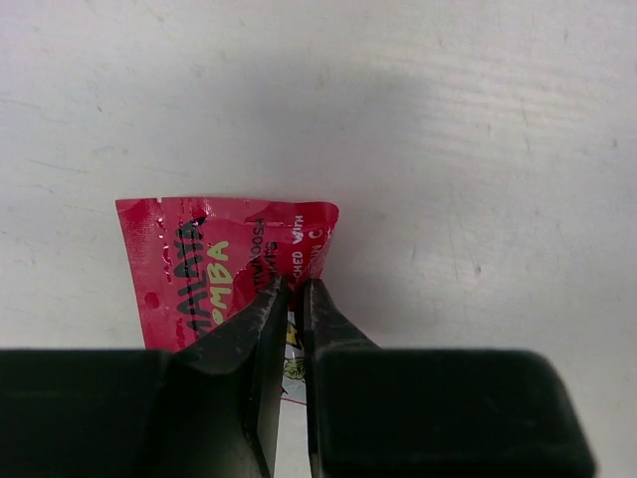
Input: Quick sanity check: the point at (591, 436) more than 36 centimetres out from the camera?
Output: No
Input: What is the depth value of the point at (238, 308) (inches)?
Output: It's about 5.9 inches away.
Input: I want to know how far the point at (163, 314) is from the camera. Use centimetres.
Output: The depth is 16.3 centimetres.
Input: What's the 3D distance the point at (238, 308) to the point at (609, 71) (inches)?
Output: Roughly 5.8 inches.
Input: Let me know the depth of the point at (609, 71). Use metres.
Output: Around 0.118 metres.
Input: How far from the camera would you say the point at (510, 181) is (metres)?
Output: The depth is 0.132 metres.
